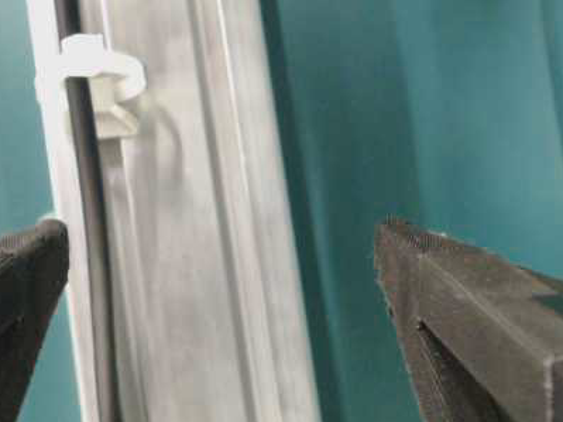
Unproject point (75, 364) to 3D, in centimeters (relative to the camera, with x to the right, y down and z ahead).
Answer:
(-5.8, 4.3, 25.4)

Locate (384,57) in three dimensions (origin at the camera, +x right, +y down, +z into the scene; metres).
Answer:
(0.030, -0.045, 0.272)

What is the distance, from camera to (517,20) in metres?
0.279

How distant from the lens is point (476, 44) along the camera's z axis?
0.276 metres

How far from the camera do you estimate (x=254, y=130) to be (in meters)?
0.241

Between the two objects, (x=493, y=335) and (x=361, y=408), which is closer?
(x=493, y=335)

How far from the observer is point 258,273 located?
237 millimetres

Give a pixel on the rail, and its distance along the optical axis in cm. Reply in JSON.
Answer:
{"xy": [196, 216], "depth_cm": 23.8}

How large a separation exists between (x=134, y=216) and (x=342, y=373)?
0.076m

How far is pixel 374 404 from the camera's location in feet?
0.863

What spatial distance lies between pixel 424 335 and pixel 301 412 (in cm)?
10.6

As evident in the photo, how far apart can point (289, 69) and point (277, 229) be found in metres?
0.055

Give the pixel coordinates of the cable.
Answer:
[102,288]

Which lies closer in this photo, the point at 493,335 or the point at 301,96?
the point at 493,335

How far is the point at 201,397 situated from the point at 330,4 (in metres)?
0.120

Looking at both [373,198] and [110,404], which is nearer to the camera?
[110,404]

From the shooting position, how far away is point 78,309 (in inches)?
9.17

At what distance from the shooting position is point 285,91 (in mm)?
268

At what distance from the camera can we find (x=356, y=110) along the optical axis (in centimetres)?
27.0
